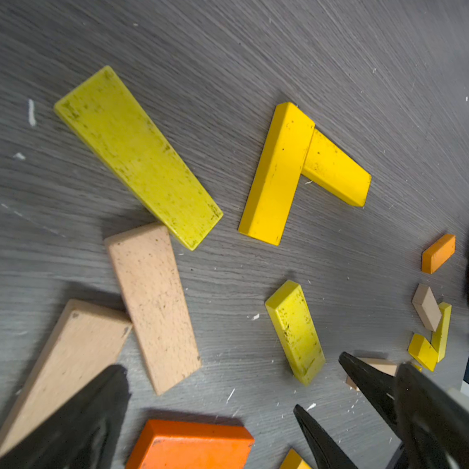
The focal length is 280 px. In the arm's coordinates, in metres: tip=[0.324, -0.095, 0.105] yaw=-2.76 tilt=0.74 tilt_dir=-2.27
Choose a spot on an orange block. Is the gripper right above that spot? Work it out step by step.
Orange block: pixel (189, 451)
Where the gripper would land: (167, 307)
Offset right in the image ≈ 0.010 m
Offset up in the image ≈ -0.093 m
Image right, in the arm's axes = (cos(yaw), sin(yaw)) = (cos(-2.76), sin(-2.76)) = (-0.928, -0.372)
Image up, in the arm's axes = (-sin(yaw), cos(yaw)) = (0.372, -0.928)
Move = offset right × image right + offset up × image up = 0.010 × (-0.928, -0.372) + (-0.093) × (0.372, -0.928) = (-0.044, 0.083) m
New position = tip + move = (0.324, -0.095) + (-0.044, 0.083) = (0.280, -0.012) m
Length of the move = √((-0.044)² + 0.083²) = 0.094 m
Lined up (within 0.02 m)? 0.094 ≥ 0.02, so no
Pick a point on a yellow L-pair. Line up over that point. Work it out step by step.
Yellow L-pair: pixel (274, 175)
Where the gripper would land: (167, 307)
Offset right in the image ≈ 0.077 m
Offset up in the image ≈ 0.067 m
Image right, in the arm's axes = (cos(yaw), sin(yaw)) = (cos(-2.76), sin(-2.76)) = (-0.928, -0.372)
Image up, in the arm's axes = (-sin(yaw), cos(yaw)) = (0.372, -0.928)
Move = offset right × image right + offset up × image up = 0.077 × (-0.928, -0.372) + 0.067 × (0.372, -0.928) = (-0.047, -0.091) m
New position = tip + move = (0.324, -0.095) + (-0.047, -0.091) = (0.277, -0.186) m
Length of the move = √((-0.047)² + (-0.091)²) = 0.102 m
Lined up before moving (within 0.02 m)? 0.102 ≥ 0.02, so no
